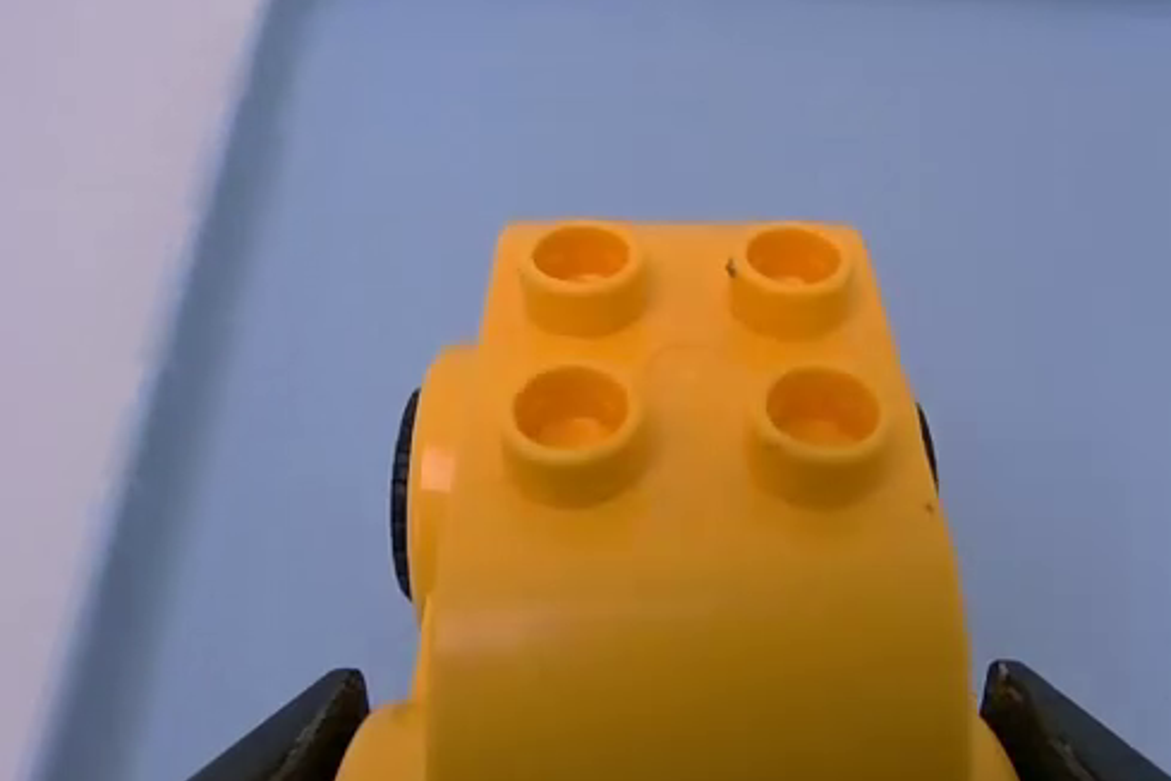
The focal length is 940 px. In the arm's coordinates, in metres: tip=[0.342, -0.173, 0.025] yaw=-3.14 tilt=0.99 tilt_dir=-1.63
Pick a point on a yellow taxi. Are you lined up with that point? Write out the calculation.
Yellow taxi: pixel (695, 628)
Spot straight below the gripper: (680, 719)
Error right in the image ≈ -0.003 m
Error up in the image ≈ -0.003 m
Image right, in the arm's axes = (cos(yaw), sin(yaw)) = (cos(-3.14), sin(-3.14)) = (-1.000, -0.002)
Image up, in the arm's axes = (-sin(yaw), cos(yaw)) = (0.002, -1.000)
Move = error right × image right + error up × image up = -0.003 × (-1.000, -0.002) + (-0.003) × (0.002, -1.000) = (0.003, 0.003) m
Target = tip + move = (0.342, -0.173) + (0.003, 0.003) = (0.345, -0.170) m
Length of the move = √(0.003² + 0.003²) = 0.004 m
Lined up (within 0.02 m)? 0.004 < 0.02, so yes
